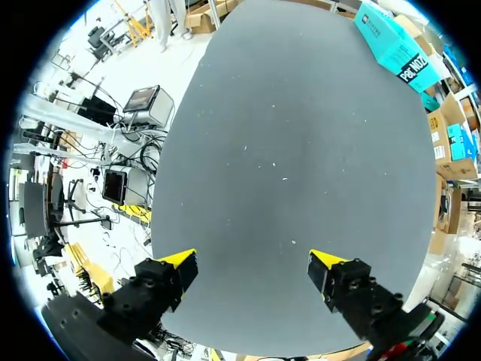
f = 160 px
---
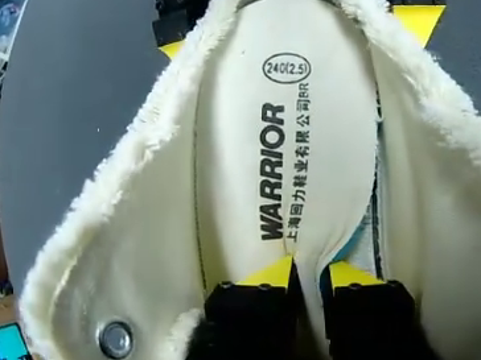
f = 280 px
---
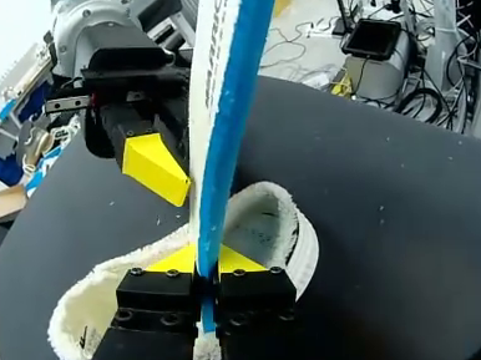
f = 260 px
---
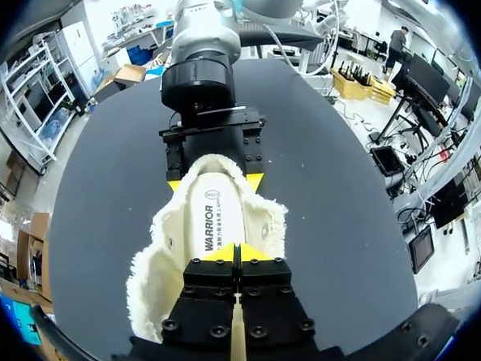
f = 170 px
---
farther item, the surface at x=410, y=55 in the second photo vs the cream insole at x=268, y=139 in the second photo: the cream insole at x=268, y=139 in the second photo
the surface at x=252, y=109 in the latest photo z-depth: 183 millimeters
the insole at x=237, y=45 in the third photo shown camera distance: 52 millimeters
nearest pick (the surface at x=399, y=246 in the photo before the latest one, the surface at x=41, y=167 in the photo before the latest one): the surface at x=399, y=246 in the photo before the latest one
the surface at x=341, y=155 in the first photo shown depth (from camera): 227 millimeters
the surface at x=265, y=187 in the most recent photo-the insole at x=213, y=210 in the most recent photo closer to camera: the insole at x=213, y=210 in the most recent photo
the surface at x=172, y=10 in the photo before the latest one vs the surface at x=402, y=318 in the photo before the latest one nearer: the surface at x=402, y=318 in the photo before the latest one
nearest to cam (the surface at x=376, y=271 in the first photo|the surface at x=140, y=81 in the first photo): the surface at x=376, y=271 in the first photo
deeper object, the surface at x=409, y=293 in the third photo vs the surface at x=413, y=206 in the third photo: the surface at x=413, y=206 in the third photo
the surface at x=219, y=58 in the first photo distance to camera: 246 millimeters
